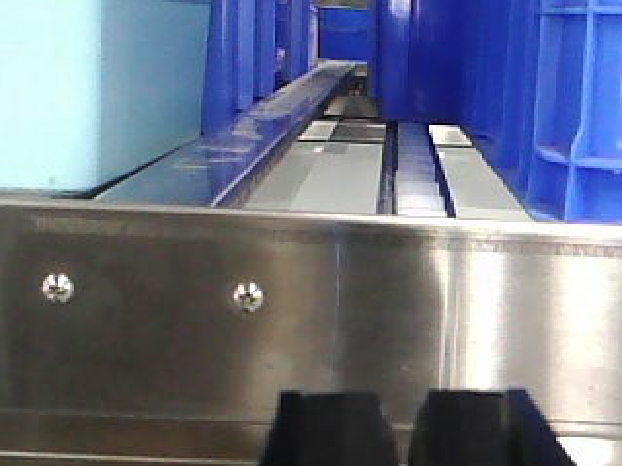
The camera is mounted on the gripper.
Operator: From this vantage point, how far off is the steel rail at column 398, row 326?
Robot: approximately 0.286 m
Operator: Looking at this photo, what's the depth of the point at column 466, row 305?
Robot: approximately 0.279 m
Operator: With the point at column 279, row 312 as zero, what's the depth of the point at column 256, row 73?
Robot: approximately 0.423 m
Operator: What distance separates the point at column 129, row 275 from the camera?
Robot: approximately 0.298 m
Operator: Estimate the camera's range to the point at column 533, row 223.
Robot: approximately 0.274 m
